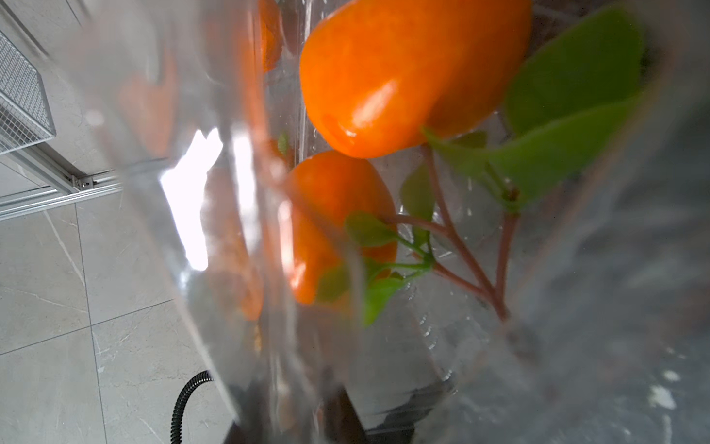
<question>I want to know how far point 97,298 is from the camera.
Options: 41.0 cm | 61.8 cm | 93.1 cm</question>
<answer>61.8 cm</answer>
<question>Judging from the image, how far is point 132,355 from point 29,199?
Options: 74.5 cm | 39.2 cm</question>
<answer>39.2 cm</answer>
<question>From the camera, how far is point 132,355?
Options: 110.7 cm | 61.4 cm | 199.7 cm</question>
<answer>61.4 cm</answer>
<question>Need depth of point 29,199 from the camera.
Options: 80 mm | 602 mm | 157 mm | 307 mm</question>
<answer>602 mm</answer>
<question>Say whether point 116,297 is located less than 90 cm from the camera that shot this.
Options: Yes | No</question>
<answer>Yes</answer>
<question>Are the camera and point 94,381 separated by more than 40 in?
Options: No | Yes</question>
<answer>No</answer>
